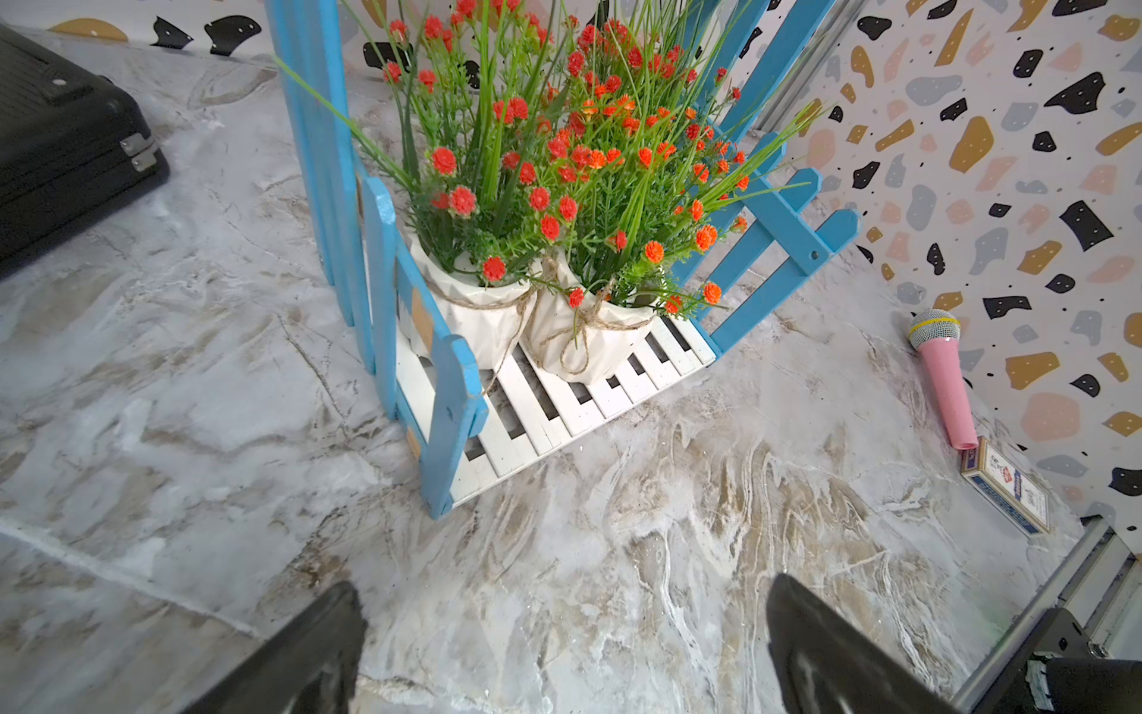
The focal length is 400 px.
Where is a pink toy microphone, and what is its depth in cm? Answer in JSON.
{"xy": [934, 335], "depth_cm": 50.8}
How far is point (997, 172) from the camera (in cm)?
52.7
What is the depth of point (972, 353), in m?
0.580
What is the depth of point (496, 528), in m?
0.262
